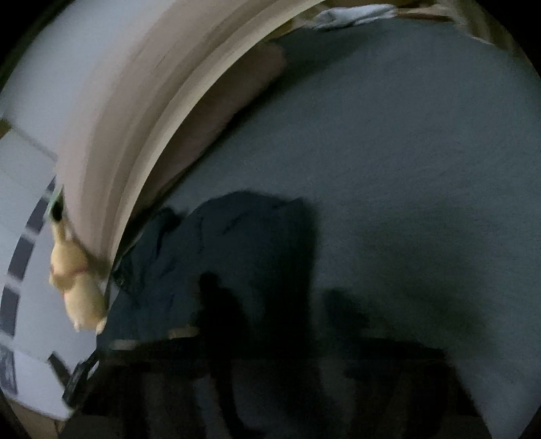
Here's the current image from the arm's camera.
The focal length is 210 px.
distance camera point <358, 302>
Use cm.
About 11.0 cm.
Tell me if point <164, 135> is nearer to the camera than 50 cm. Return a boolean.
True
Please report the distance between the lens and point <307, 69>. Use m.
About 0.297 m.
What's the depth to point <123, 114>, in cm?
About 24.6 cm.
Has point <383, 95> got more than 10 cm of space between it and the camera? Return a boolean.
True
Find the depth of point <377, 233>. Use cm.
About 12.0 cm.
